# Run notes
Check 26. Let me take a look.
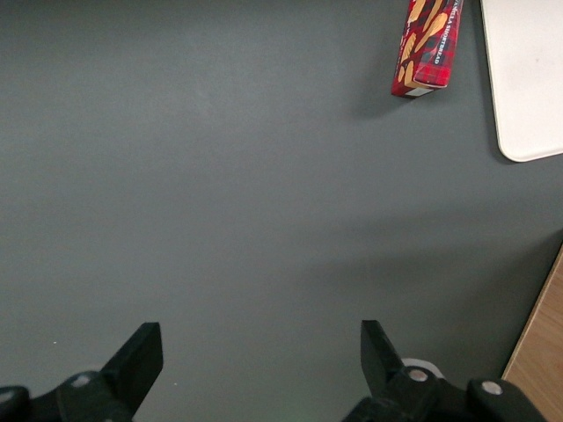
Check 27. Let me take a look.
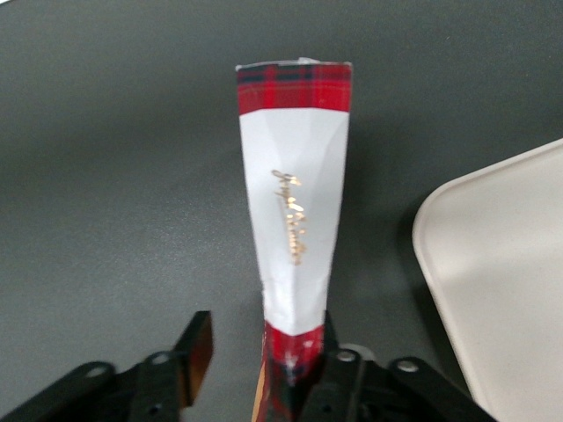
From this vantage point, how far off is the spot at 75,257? 23.0 cm
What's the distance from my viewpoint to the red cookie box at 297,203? 10.6 cm
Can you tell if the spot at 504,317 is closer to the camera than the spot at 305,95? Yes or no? no
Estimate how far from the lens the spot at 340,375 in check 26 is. 59.5 cm
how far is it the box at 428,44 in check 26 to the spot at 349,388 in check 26 54.6 cm
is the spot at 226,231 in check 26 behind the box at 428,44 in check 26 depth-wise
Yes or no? yes
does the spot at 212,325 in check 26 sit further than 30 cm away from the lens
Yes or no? yes
